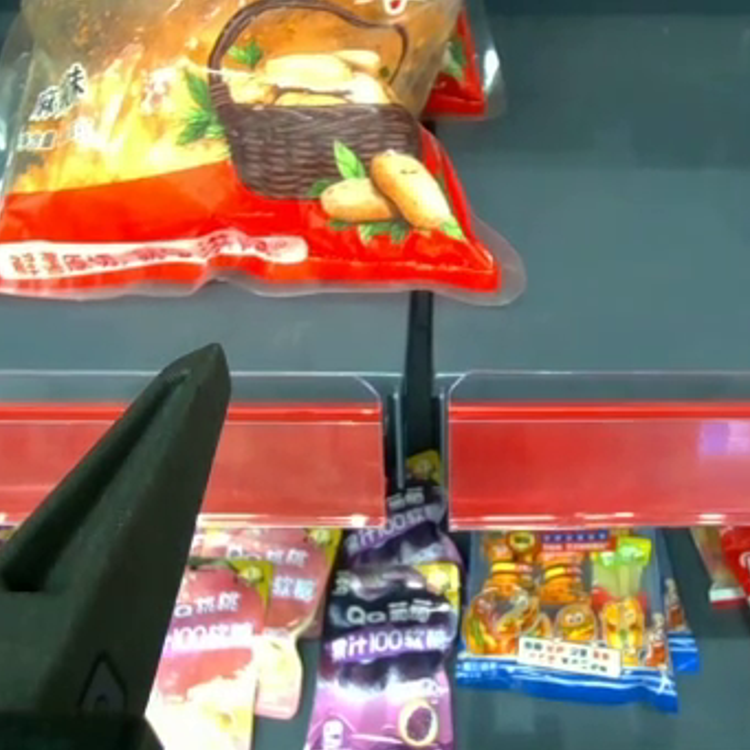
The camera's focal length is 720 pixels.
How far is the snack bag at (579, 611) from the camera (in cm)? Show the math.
Real span ~ 15.4 cm
Endpoints: (468, 599), (663, 621)
Apparent span = sqrt((663 - 468)**2 + (621 - 599)**2) = 196 px
Depth = focal length * real span / apparent span = 720 * 15.4 / 196 = 56.6 cm
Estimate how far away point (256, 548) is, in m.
0.594
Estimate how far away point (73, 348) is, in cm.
23.3
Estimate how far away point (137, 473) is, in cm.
9.4
